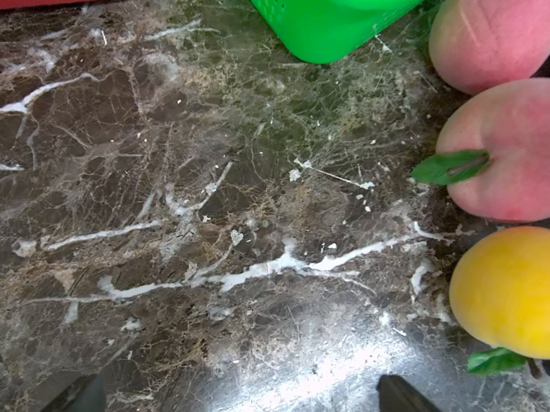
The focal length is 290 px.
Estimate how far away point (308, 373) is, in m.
0.198
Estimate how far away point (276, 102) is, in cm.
22.7
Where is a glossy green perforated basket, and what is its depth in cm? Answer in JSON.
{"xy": [325, 12], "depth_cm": 16.3}
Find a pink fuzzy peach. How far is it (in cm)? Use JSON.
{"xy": [537, 122], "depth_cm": 15.3}
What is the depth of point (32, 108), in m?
0.220
